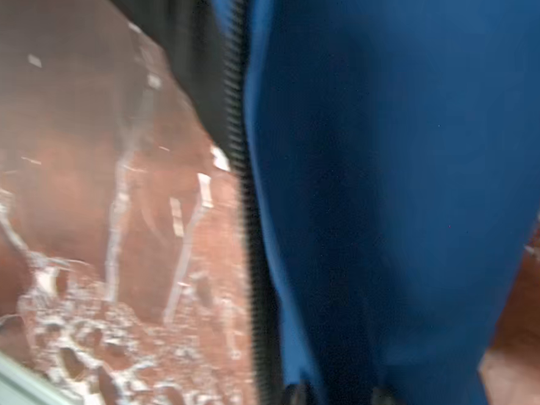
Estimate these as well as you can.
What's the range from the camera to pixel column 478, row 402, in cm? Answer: about 11.6 cm
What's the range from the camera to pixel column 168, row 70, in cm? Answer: about 16.1 cm
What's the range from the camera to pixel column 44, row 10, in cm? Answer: about 19.8 cm
